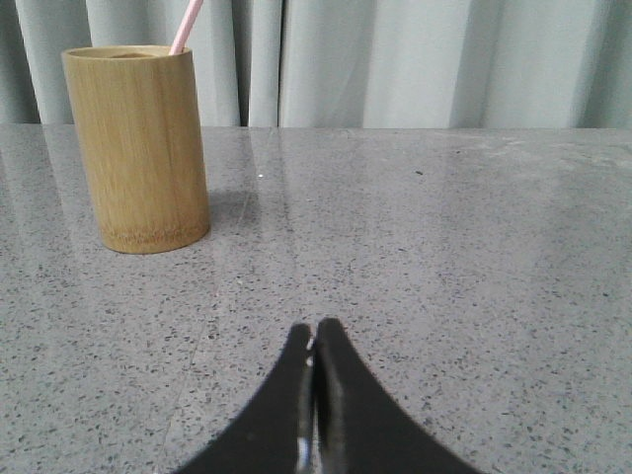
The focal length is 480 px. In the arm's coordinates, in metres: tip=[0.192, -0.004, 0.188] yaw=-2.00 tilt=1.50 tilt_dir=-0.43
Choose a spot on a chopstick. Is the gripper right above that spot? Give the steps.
Chopstick: pixel (186, 26)
Where the gripper would land: below the image
Error right in the image: about -0.087 m
Error up in the image: about 0.267 m
Image right, in the arm's axes = (cos(yaw), sin(yaw)) = (cos(-2.00), sin(-2.00)) = (-0.416, -0.909)
Image up, in the arm's axes = (-sin(yaw), cos(yaw)) = (0.909, -0.416)
Move = error right * image right + error up * image up = -0.087 * (-0.416, -0.909) + 0.267 * (0.909, -0.416) = (0.279, -0.032) m
New position = tip + move = (0.192, -0.004) + (0.279, -0.032) = (0.471, -0.036) m
Length of the move = sqrt(0.279^2 + (-0.032)^2) = 0.281 m
Lined up (within 0.02 m)? 0.281 >= 0.02, so no
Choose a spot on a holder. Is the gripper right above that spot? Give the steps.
Holder: pixel (139, 148)
Where the gripper would land: below the image
Error right in the image: about -0.110 m
Error up in the image: about 0.200 m
Image right, in the arm's axes = (cos(yaw), sin(yaw)) = (cos(-2.00), sin(-2.00)) = (-0.416, -0.909)
Image up, in the arm's axes = (-sin(yaw), cos(yaw)) = (0.909, -0.416)
Move = error right * image right + error up * image up = -0.110 * (-0.416, -0.909) + 0.200 * (0.909, -0.416) = (0.228, 0.017) m
New position = tip + move = (0.192, -0.004) + (0.228, 0.017) = (0.420, 0.013) m
Length of the move = sqrt(0.228^2 + 0.017^2) = 0.229 m
Lined up (within 0.02 m)? 0.229 >= 0.02, so no
